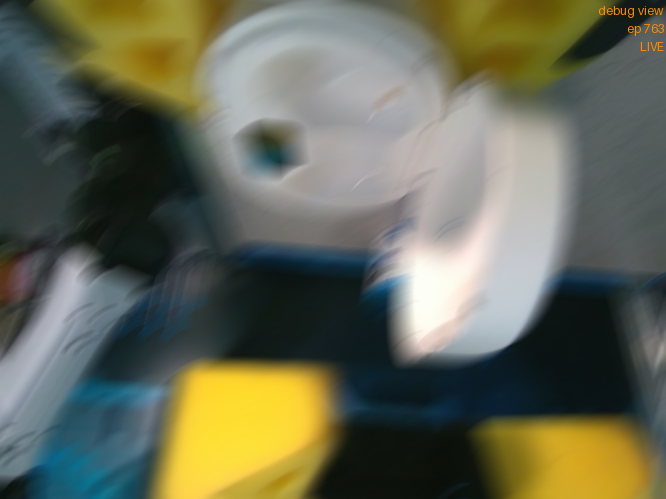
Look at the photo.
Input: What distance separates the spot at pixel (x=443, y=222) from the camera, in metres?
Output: roughly 0.084 m
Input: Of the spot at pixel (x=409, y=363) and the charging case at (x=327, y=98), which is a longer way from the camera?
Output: the spot at pixel (x=409, y=363)
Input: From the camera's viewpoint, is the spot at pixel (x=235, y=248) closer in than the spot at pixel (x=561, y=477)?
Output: nope
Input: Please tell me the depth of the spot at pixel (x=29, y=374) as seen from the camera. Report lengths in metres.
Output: roughly 0.331 m
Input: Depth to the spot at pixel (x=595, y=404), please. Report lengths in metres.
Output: roughly 0.655 m
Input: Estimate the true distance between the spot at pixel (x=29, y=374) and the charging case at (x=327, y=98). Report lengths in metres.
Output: roughly 0.389 m
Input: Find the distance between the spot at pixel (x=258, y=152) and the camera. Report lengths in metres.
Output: roughly 0.075 m
